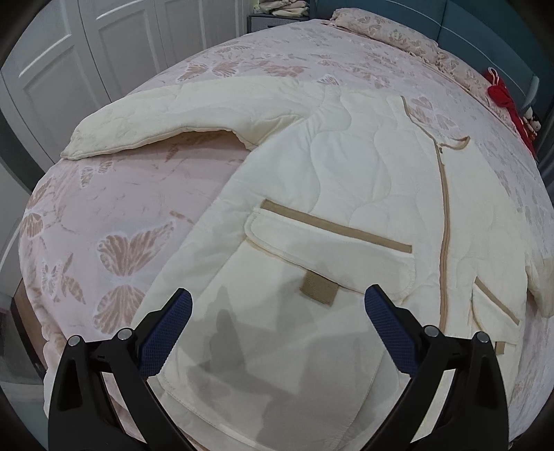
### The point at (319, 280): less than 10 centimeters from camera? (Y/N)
N.

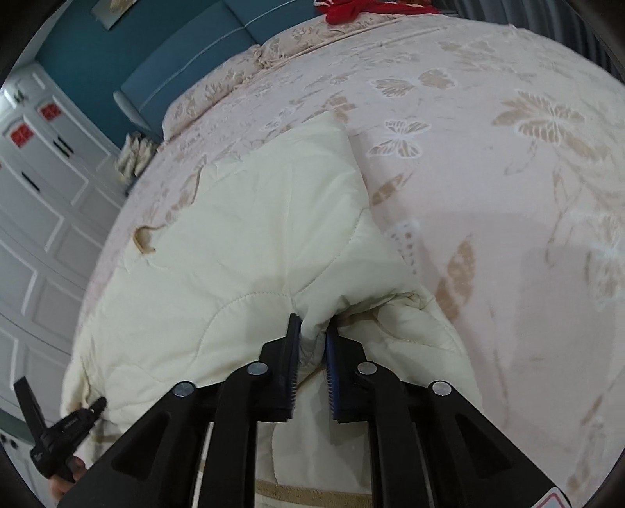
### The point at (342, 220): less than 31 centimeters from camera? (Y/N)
Y.

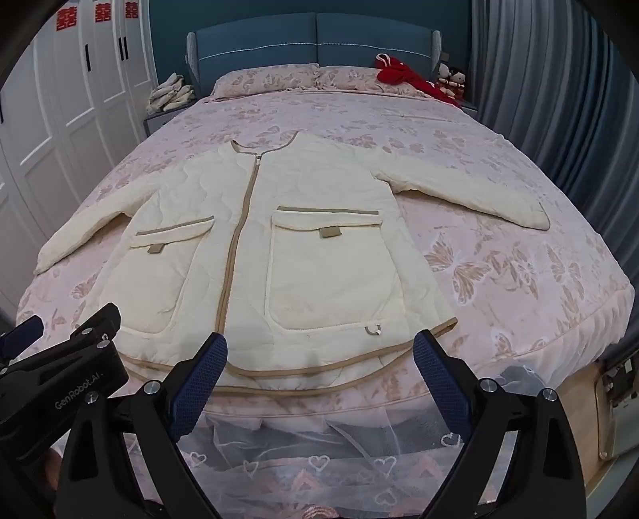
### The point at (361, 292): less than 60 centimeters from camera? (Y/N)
Y.

